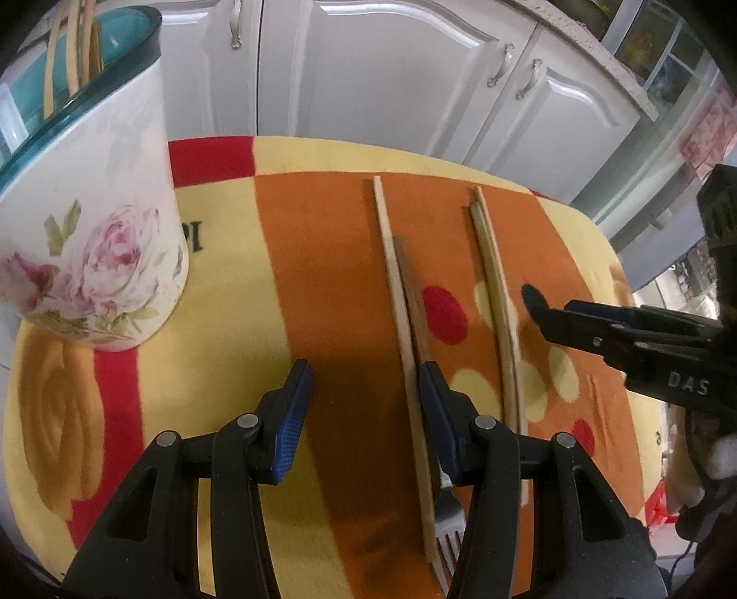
Operator: How far is point (451, 326) from where the picture was taken?
A: 3.1 in B: 6.1 in C: 0.8 in D: 1.6 in
Robot: B
Operator: Please compute the straight-line distance between point (438, 476) and point (516, 203).
A: 6.3 in B: 9.3 in
Robot: B
Operator: What's the camera's distance to point (564, 440)?
A: 1.3 in B: 2.5 in
Robot: B
Operator: point (438, 476) vs point (516, 203), which is further away
A: point (516, 203) B: point (438, 476)
Robot: A
Operator: How far does the camera sit from point (329, 539)?
A: 5.7 in B: 3.6 in
Robot: B
Operator: Estimate how far from the lens point (208, 173) is.
A: 30.9 in B: 14.4 in C: 6.7 in
Robot: C
Operator: What's the depth to point (454, 173)?
A: 4.1 in B: 43.2 in C: 8.9 in D: 19.6 in
Robot: C
